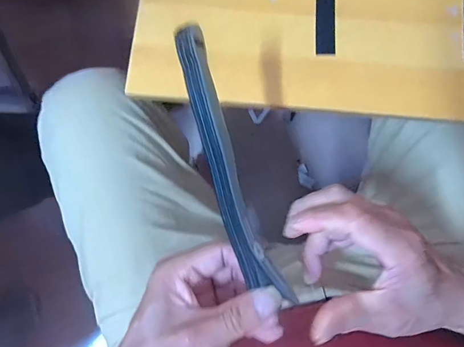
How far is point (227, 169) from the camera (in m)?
0.24
